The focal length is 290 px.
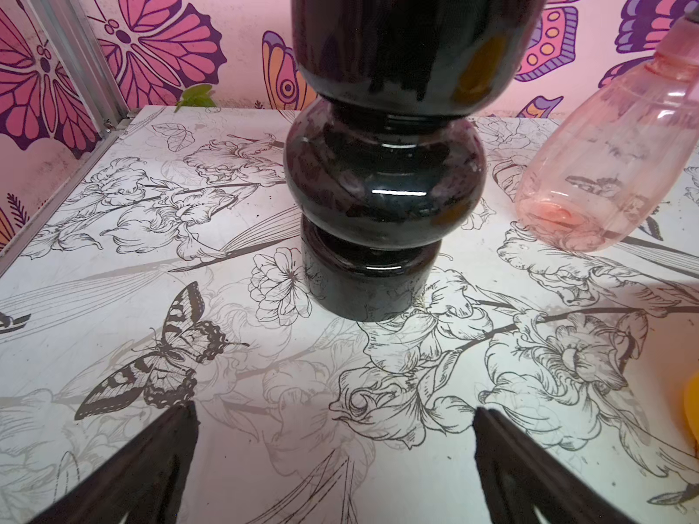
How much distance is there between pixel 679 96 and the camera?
0.591 feet

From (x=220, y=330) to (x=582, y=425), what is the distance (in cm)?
21.6

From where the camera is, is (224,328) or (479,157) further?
(224,328)

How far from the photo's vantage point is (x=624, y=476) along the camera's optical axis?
0.156 meters

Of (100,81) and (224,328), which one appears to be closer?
(224,328)

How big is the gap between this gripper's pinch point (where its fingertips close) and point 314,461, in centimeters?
7.0

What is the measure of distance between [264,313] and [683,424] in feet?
0.816

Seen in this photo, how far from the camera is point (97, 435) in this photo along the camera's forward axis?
0.144 meters

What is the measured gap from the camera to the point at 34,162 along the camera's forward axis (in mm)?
292

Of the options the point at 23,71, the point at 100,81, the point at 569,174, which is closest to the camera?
the point at 569,174

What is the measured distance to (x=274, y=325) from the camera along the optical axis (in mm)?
189

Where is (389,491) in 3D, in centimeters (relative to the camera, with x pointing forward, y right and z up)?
(14.3, 1.9, -10.3)

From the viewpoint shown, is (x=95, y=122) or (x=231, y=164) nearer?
(x=231, y=164)

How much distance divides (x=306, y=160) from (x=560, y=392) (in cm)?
19.0

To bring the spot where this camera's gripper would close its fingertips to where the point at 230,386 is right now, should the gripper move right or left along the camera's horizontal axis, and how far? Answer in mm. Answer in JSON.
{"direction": "left", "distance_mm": 63}

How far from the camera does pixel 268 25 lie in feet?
1.035

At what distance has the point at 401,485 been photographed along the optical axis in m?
0.145

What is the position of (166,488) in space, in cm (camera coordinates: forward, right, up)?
(8.0, -5.2, -6.0)

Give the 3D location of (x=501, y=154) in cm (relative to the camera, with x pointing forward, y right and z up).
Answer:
(33.9, 17.0, 11.4)

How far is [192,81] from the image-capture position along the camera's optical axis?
34.9 cm

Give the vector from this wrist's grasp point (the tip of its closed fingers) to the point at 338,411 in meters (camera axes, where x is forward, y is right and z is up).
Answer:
(0.067, -0.002, -0.028)

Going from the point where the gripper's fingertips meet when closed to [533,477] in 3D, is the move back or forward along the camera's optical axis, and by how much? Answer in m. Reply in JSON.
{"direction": "back", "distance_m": 0.026}

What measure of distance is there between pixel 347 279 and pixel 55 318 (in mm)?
189

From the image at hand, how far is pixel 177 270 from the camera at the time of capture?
20.8 cm

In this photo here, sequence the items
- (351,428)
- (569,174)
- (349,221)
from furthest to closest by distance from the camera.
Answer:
(569,174)
(351,428)
(349,221)

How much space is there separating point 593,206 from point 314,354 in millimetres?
218

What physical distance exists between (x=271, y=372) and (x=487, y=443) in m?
0.120
